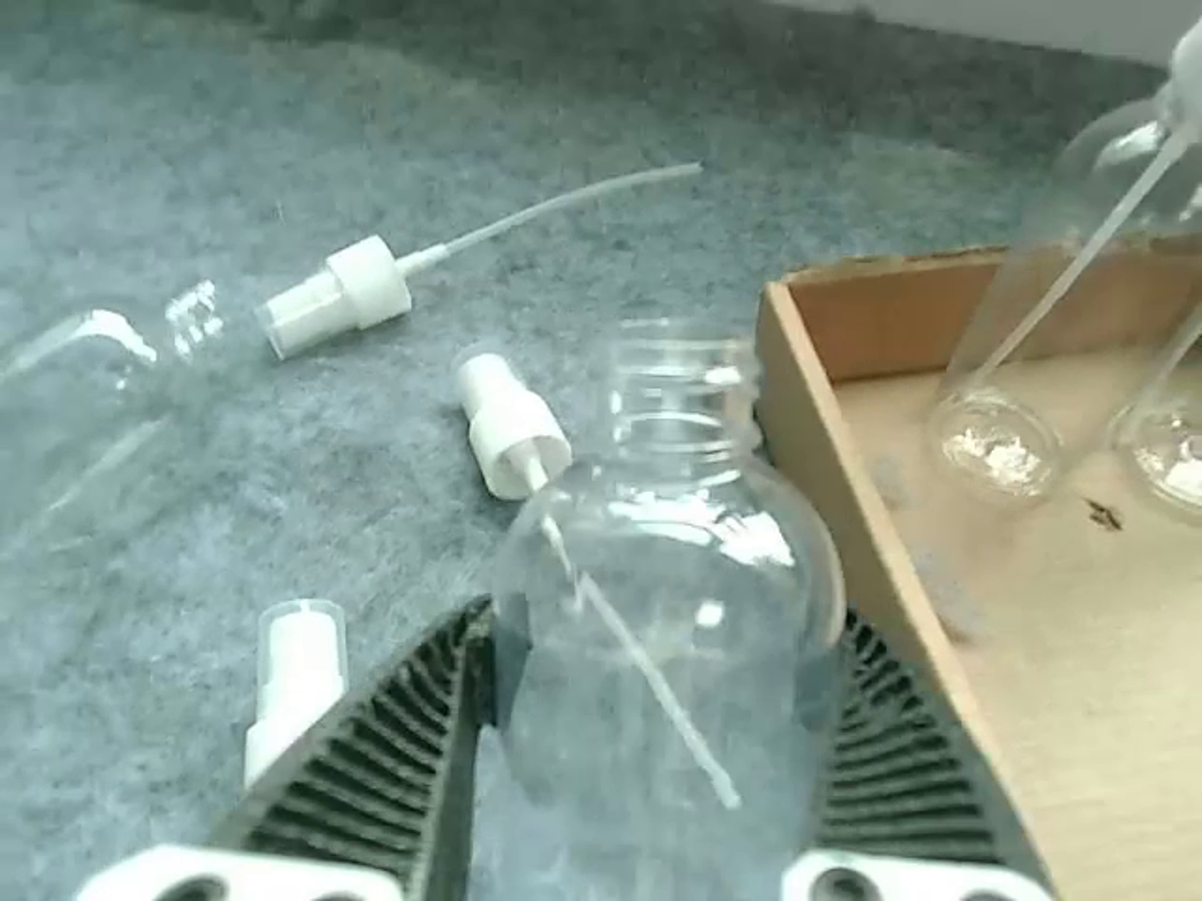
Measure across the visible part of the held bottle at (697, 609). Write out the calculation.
Real size ≈ 4.8 cm
Endpoints: (493, 609), (844, 609)
Size in pixels = 844 - 493 = 351 px
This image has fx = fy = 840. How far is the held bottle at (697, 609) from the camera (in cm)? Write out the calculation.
Distance from the camera = focal length * real size / size in pixels = 840 * 4.8 / 351 = 11.5 cm
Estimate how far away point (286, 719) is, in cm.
17.0
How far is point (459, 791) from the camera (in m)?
0.095
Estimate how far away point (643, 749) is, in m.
0.106
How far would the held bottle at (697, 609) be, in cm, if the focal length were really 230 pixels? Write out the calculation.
Distance from the camera = focal length * real size / size in pixels = 230 * 4.8 / 351 = 3.1 cm
